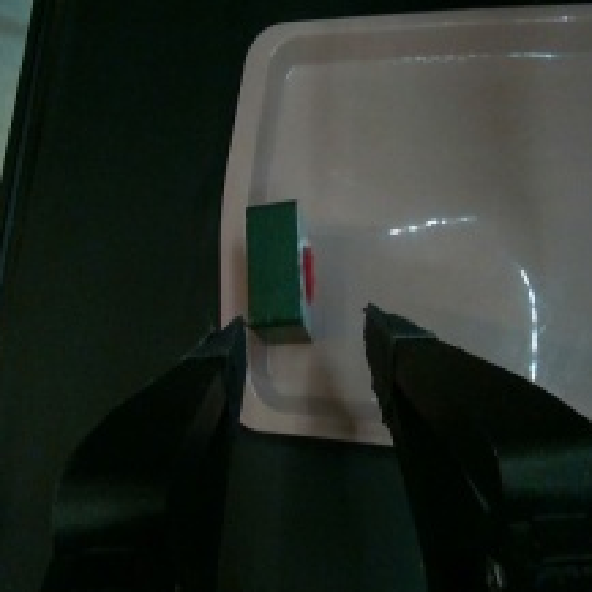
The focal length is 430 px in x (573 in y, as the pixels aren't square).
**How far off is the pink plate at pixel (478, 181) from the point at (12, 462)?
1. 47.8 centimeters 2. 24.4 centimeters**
2

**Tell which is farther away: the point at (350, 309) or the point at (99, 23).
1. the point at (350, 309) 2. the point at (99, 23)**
2

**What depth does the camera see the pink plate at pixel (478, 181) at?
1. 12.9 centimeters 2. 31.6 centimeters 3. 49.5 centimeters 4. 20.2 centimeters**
4

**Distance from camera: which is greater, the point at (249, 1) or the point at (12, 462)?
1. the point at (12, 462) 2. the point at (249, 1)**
2

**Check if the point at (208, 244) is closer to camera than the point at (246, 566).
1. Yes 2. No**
2

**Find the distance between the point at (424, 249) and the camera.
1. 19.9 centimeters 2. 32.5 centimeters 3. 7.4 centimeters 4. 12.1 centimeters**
1

